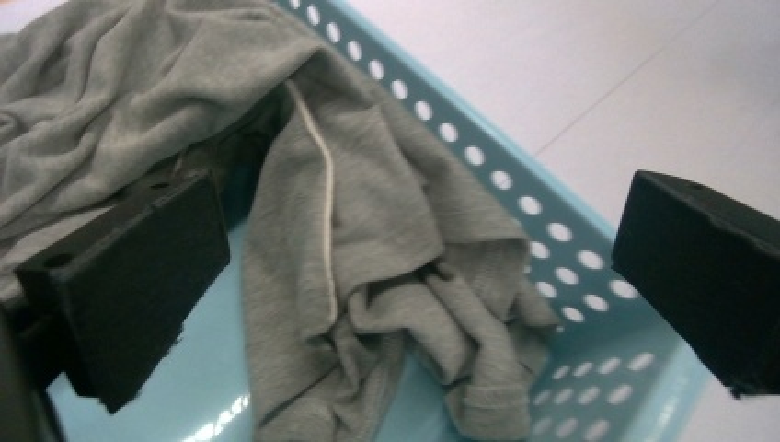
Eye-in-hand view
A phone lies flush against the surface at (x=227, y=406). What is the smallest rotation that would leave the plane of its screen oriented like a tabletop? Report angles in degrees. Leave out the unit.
1
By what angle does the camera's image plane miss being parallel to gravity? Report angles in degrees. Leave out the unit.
62
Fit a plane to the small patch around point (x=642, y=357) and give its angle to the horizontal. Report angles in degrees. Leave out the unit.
85
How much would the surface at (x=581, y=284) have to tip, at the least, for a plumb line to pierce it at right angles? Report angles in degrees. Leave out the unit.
86
